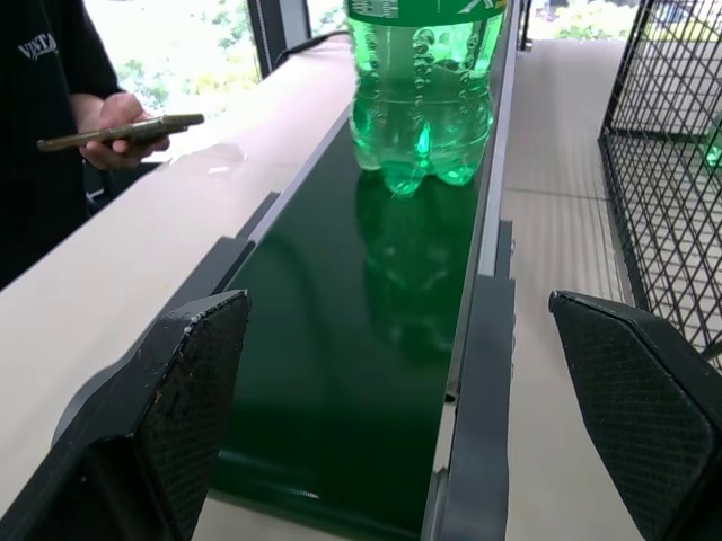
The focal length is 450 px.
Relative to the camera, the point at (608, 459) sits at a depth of 3.1 inches.
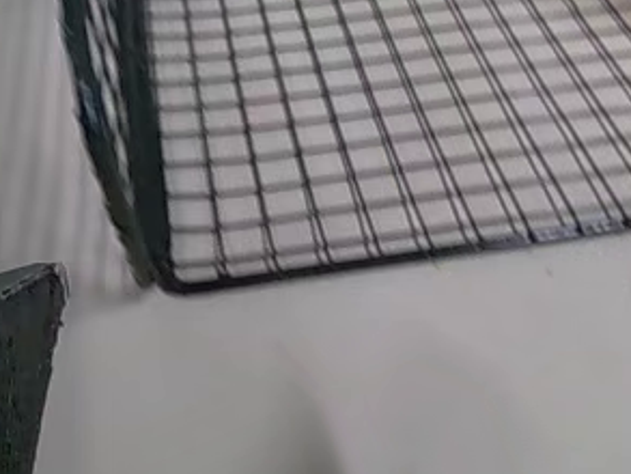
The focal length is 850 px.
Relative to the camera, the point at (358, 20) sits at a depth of 10.6 inches.
